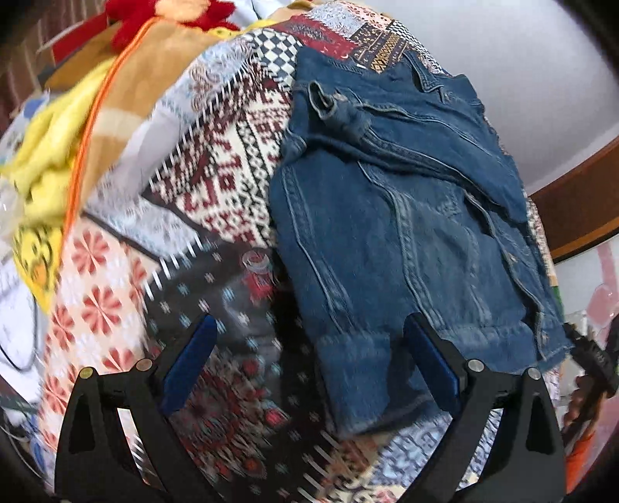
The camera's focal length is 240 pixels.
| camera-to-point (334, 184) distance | 196 mm. |
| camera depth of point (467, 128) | 292 mm. |
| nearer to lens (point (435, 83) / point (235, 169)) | Point (235, 169). |
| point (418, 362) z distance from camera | 91 mm. |
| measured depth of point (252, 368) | 135 mm. |
